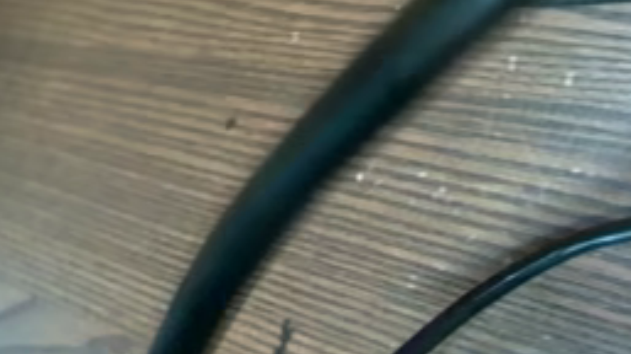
Question: Which is closest to the camera between the surface at (158, 65) and the surface at (25, 313)?
Answer: The surface at (158, 65).

Question: Is the surface at (281, 310) or the surface at (521, 335) the nearer one?
Answer: The surface at (521, 335).

Question: what is distance of the surface at (87, 104) to the camera
No need to be exact.
Answer: About 26 centimeters.

Question: Camera-to-surface at (160, 1) range? No need to be exact.
Answer: About 24 centimeters.

